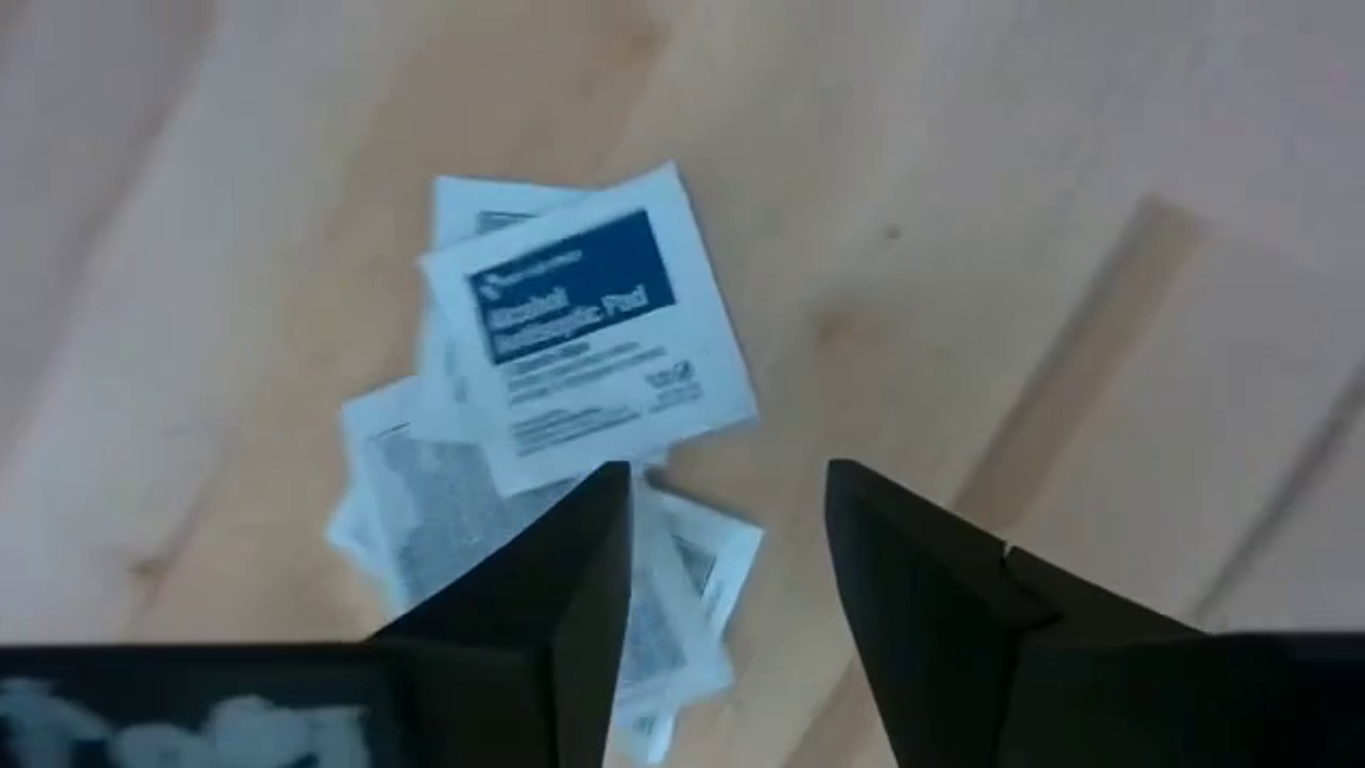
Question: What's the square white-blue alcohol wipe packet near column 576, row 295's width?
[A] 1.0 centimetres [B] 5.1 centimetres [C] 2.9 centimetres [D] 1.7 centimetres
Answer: B

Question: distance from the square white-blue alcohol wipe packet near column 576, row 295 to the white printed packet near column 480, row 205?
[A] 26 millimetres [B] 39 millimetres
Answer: A

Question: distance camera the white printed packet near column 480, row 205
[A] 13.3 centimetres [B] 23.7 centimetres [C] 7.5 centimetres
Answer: A

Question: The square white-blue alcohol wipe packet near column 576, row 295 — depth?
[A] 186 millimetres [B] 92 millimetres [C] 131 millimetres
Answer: C

